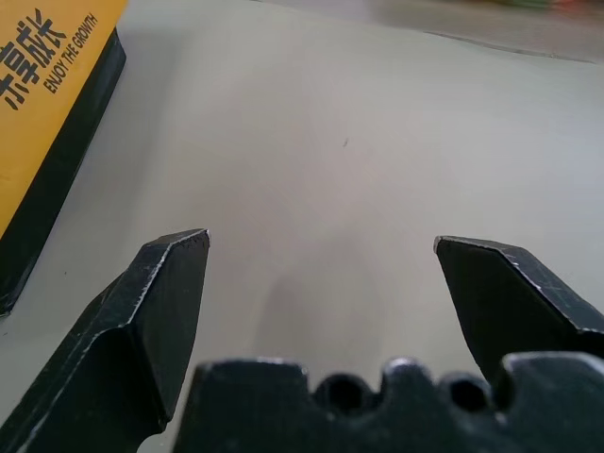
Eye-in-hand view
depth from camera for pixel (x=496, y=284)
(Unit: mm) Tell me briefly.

Pixel (x=496, y=284) appears at a camera distance of 75 millimetres.

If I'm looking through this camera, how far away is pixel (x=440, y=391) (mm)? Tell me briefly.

Seen from the camera, pixel (x=440, y=391) lies at a depth of 59 millimetres.

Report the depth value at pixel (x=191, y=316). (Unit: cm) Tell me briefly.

Measured from the camera, pixel (x=191, y=316) is 8.3 centimetres away.

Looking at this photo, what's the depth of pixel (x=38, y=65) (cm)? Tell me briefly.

The depth of pixel (x=38, y=65) is 13.2 centimetres.

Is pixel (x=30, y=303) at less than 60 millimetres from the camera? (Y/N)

N

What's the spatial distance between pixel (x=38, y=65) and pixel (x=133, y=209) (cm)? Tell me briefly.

Measured point to point, pixel (x=38, y=65) and pixel (x=133, y=209) are 6.1 centimetres apart.

